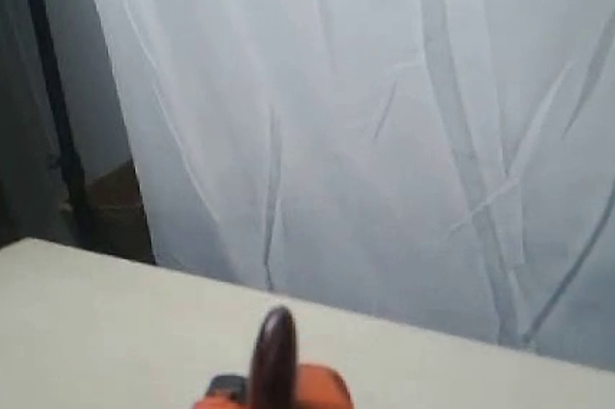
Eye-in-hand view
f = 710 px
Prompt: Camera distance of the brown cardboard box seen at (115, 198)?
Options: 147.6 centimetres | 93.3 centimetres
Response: 93.3 centimetres

